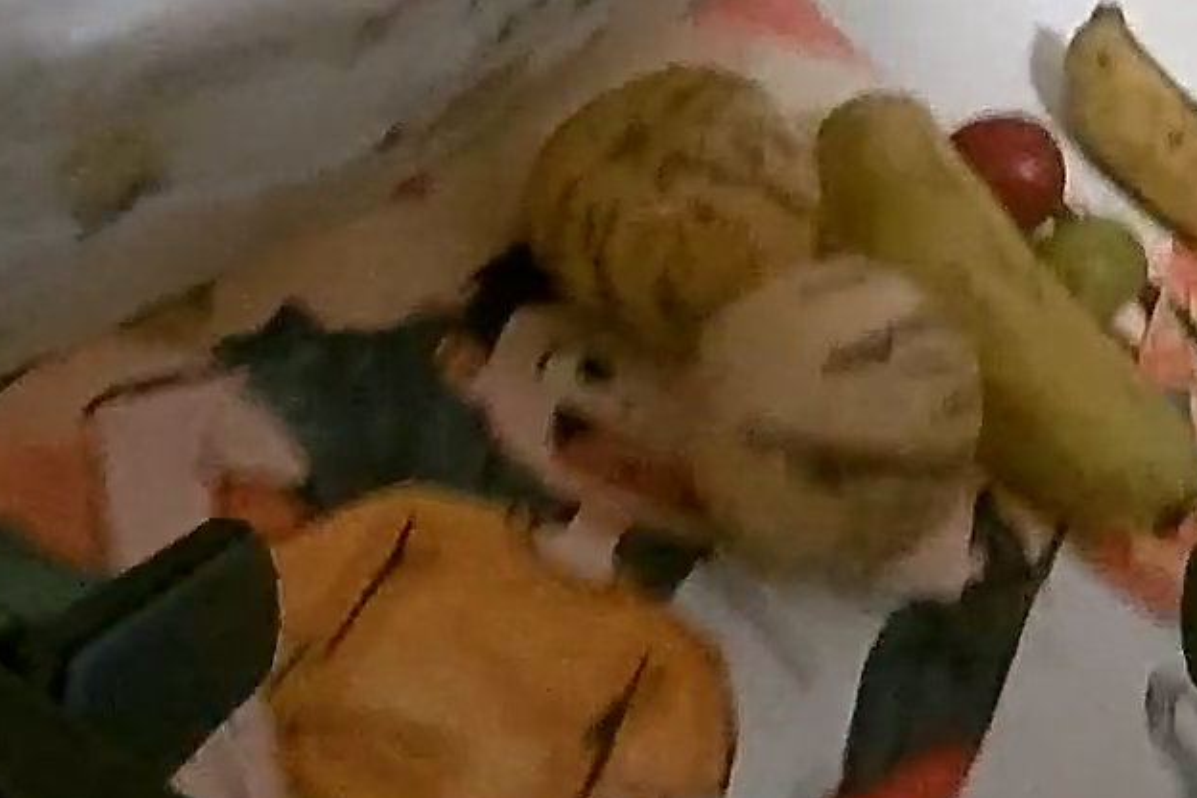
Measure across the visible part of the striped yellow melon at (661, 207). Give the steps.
Physical size ≈ 5.1 cm
Edges: (558, 289), (782, 113)
Size in the image = √((782 − 558)² + (289 − 113)²) = 285 px
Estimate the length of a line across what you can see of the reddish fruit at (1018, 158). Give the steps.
Physical size ≈ 2.8 cm
Edges: (984, 117), (1060, 208)
Size in the image = √((1060 − 984)² + (208 − 117)²) = 119 px
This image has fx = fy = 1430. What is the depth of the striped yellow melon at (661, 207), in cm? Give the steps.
Depth = focal length × physical size / size in the image = 1430 × 5.1 / 285 = 25.6 cm
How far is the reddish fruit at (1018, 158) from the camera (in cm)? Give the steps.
Depth = focal length × physical size / size in the image = 1430 × 2.8 / 119 = 33.6 cm
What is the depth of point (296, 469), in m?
0.22
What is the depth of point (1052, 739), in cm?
22.6
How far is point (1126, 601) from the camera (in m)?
0.26
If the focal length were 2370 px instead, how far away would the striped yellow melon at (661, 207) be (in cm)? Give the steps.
Depth = focal length × physical size / size in the image = 2370 × 5.1 / 285 = 42.4 cm
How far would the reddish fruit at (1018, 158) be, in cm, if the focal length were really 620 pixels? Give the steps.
Depth = focal length × physical size / size in the image = 620 × 2.8 / 119 = 14.6 cm
